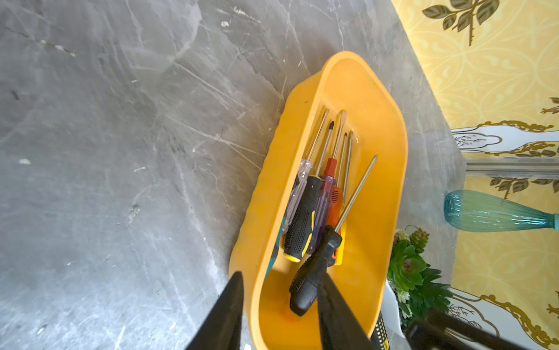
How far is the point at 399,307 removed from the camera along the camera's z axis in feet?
1.027

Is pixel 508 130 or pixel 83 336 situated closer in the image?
pixel 83 336

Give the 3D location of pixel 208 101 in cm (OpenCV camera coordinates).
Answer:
(-6.0, -5.9, 17.9)

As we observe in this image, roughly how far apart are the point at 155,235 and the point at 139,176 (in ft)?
0.136

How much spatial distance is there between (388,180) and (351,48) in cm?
18.2

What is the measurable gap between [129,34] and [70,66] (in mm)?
41

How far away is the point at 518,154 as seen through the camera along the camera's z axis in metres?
0.618

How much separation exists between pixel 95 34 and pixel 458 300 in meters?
0.892

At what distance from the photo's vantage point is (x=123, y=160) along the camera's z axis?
14.5cm

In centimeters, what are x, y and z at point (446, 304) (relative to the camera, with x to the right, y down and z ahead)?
(21.5, 15.4, 28.7)

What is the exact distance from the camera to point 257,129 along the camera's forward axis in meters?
0.209

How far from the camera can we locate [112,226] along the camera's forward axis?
0.470ft

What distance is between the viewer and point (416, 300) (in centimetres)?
29.4

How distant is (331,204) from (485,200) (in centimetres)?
47.9

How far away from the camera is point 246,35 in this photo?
198 mm

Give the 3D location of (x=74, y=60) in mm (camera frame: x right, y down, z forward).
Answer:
(-127, -67, 128)

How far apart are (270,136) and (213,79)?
7.4 cm

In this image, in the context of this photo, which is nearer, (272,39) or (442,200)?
(272,39)

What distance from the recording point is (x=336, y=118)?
0.279 meters

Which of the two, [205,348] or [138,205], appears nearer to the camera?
[205,348]

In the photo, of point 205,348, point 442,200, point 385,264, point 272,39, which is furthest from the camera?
point 442,200

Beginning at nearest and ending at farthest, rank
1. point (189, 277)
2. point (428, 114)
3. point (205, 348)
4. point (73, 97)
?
1. point (205, 348)
2. point (73, 97)
3. point (189, 277)
4. point (428, 114)

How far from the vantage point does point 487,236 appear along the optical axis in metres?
0.635
